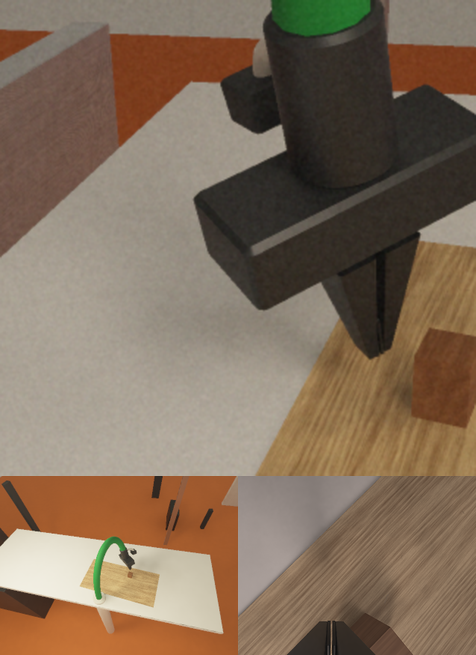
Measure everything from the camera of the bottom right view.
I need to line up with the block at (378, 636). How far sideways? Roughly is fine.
It's 3 centimetres to the right.
